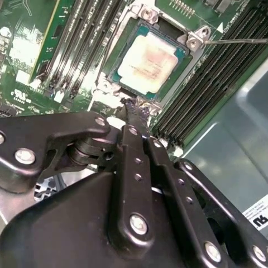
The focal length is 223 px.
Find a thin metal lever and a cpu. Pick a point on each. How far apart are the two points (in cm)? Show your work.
Thin metal lever: at (243, 39), depth ≈ 14.4 cm
Cpu: at (152, 57), depth ≈ 19.0 cm
Gap in the image plane ≈ 5.3 cm
Depth gap = 19.0 - 14.4 = 4.6 cm
Total distance = √(gap in the image plane² + depth gap²) = √(5.3² + 4.6²) = 7.0 cm
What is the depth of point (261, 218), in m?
0.14
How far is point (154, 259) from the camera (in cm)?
6.3
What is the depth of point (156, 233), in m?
0.07
